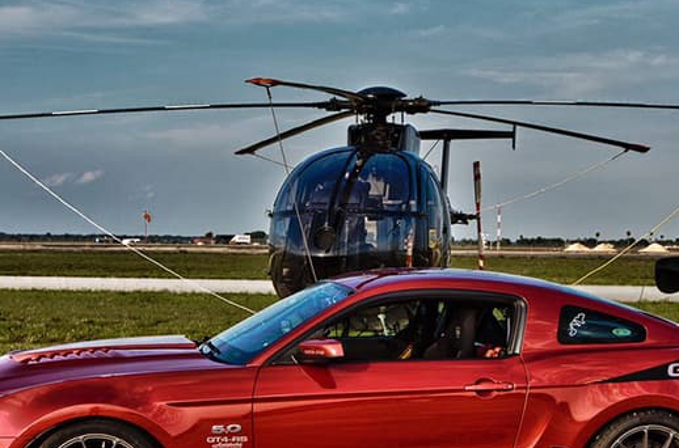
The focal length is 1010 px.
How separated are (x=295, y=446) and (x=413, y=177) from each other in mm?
7101

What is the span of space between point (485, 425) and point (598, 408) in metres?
0.62

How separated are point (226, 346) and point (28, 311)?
1610cm

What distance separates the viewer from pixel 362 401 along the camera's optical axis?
509 cm

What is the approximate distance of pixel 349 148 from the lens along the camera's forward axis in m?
12.1

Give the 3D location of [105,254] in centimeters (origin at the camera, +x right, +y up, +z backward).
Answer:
(-1645, -218, -7195)

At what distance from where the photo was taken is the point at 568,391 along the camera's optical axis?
5.27 m

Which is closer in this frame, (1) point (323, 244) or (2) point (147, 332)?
(1) point (323, 244)

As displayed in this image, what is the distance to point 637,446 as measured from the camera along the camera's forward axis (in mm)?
5300

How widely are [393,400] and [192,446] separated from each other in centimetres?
103

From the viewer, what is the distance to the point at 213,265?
5221 centimetres

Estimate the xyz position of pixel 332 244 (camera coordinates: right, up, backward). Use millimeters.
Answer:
(-78, -224, -11150)

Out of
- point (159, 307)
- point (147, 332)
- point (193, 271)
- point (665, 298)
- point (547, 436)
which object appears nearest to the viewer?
point (547, 436)

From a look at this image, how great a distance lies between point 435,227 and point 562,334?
6.75 m

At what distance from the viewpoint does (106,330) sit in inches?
655

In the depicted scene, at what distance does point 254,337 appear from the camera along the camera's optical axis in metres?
5.59

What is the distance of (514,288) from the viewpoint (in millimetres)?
5588

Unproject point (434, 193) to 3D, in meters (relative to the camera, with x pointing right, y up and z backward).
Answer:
(1.16, 0.37, -12.29)

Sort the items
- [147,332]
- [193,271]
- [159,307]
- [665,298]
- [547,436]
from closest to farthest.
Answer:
1. [547,436]
2. [147,332]
3. [159,307]
4. [665,298]
5. [193,271]

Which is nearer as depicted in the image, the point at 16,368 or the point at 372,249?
the point at 16,368

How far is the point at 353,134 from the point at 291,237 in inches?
82.7

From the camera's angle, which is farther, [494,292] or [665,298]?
[665,298]

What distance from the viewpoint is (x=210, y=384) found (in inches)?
200
